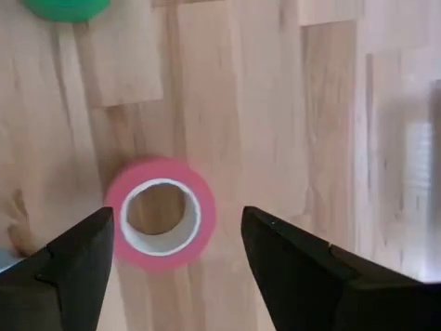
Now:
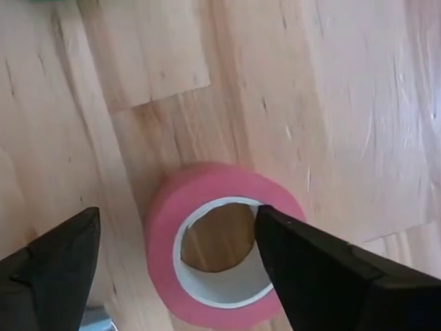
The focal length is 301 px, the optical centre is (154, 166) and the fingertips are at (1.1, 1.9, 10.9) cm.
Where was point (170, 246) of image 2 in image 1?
[120, 206]
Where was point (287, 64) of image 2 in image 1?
[219, 91]
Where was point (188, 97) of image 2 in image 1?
[145, 105]
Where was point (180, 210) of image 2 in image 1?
[129, 182]
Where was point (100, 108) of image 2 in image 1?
[81, 105]
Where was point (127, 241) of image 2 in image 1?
[88, 202]
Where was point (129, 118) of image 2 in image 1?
[101, 114]
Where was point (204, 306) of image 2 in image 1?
[140, 251]
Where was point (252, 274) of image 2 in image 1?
[176, 236]
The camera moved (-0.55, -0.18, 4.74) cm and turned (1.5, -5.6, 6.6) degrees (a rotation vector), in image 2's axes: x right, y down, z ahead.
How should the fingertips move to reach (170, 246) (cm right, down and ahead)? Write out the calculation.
In image 1: (120, 206)
Lens distortion: small
Corrected for the turn = (120, 206) rotated by (-1.5, 5.6, -6.6) degrees = (155, 216)
Parallax in y = 216 − 246 = -30 px
Pixels from centre = 216 − 166 = 50 px
Depth = (focal length × move down − pixels from centre × move ahead) / parallax = (301 × (-0.18) − 50 × 4.74) / (-30) = (-54.18 − 237) / (-30) = -291.18 / (-30) = 9.7 cm
Right of the camera = (x − centre x) × depth / focal length = (170 − 154) × 9.7 / 301 = 0.5 cm
Down from the camera = (y − centre y) × depth / focal length = (246 − 166) × 9.7 / 301 = 2.6 cm
Offset = (right, down, depth) − fingertips = (0.5, 2.6, 9.7) − (1.1, 1.9, 10.9) = (-0.6, 0.7, -1.2) cm
Between the fingers? yes
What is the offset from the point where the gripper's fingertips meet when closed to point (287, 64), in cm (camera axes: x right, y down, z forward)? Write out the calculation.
In image 1: (219, 91)
Lens distortion: small
Corrected for the turn = (219, 91) rotated by (-1.5, 5.6, -6.6) degrees = (241, 89)
Parallax in x = 241 − 287 = -46 px
Pixels from centre = 241 − 154 = 87 px
Depth = (focal length × move right − pixels from centre × move ahead) / parallax = (301 × (-0.55) − 87 × 4.74) / (-46) = (-165.55 − 412.38) / (-46) = -577.93 / (-46) = 12.6 cm
Right of the camera = (x − centre x) × depth / focal length = (287 − 154) × 12.6 / 301 = 5.6 cm
Down from the camera = (y − centre y) × depth / focal length = (64 − 166) × 12.6 / 301 = -4.3 cm
Offset = (right, down, depth) − fingertips = (5.6, -4.3, 12.6) − (1.1, 1.9, 10.9) = (4.5, -6.2, 1.7) cm
Between the fingers? no
